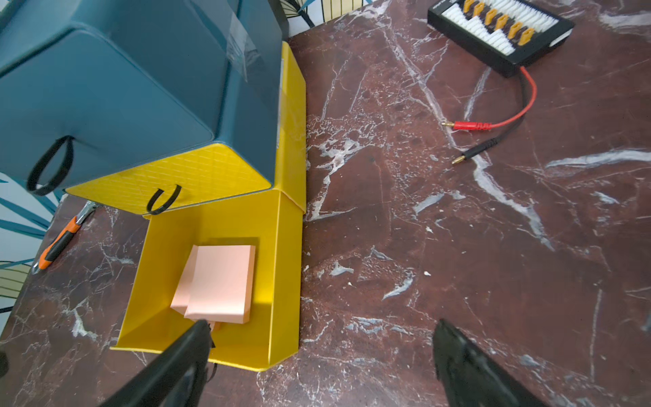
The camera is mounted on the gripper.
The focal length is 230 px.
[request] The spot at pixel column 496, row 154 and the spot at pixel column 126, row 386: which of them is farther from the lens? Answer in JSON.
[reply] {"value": "spot at pixel column 496, row 154"}
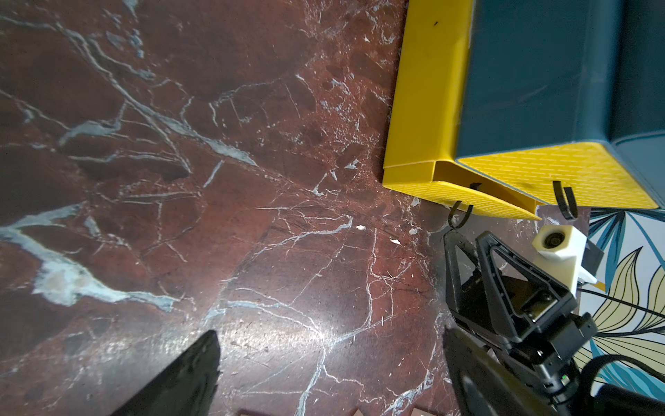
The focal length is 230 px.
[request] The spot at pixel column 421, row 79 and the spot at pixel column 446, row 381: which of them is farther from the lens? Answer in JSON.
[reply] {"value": "spot at pixel column 446, row 381"}
